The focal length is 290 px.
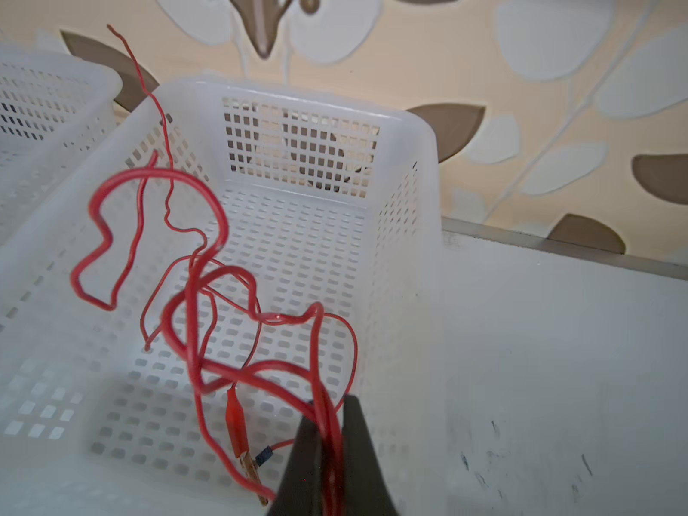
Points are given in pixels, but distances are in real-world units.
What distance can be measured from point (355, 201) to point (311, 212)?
0.052 meters

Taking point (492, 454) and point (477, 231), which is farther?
point (477, 231)

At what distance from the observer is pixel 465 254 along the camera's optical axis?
13.08 inches

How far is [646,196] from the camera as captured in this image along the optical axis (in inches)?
12.37

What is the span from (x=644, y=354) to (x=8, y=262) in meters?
0.512

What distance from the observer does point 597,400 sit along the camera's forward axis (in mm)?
267

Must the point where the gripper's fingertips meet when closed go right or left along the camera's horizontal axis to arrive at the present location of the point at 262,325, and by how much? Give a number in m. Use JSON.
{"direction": "left", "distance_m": 0.068}

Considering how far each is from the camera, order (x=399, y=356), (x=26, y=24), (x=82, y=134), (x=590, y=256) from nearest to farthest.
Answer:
(x=399, y=356) → (x=82, y=134) → (x=26, y=24) → (x=590, y=256)

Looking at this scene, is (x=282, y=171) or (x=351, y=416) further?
(x=282, y=171)

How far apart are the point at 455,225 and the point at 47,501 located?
1.350ft

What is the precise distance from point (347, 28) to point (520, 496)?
1.205 feet

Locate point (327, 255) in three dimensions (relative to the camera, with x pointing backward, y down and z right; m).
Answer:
(-0.305, -0.003, -0.018)

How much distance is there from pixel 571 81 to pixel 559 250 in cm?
19.7

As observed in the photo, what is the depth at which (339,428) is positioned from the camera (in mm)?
78

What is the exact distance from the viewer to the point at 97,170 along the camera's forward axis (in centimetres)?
20.4

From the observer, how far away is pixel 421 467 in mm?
136

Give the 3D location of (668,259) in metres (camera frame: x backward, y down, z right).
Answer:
(-0.376, 0.002, 0.398)

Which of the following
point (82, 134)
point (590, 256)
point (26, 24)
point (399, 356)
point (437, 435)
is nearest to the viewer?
point (437, 435)

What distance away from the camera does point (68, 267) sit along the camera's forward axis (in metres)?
0.188

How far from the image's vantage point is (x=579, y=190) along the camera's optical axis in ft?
1.056

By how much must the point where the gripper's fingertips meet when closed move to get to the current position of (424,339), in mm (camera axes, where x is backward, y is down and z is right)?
(-73, -5, 51)

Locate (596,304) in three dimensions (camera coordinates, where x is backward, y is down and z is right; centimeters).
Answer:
(-31.9, 4.5, 26.5)

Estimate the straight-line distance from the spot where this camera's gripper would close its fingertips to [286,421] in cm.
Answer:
15.1

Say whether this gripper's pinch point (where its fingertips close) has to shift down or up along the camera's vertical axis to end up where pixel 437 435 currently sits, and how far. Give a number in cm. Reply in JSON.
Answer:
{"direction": "down", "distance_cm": 3.2}

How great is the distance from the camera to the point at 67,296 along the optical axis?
189 mm

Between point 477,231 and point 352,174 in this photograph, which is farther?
point 477,231

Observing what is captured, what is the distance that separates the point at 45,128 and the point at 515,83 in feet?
1.633
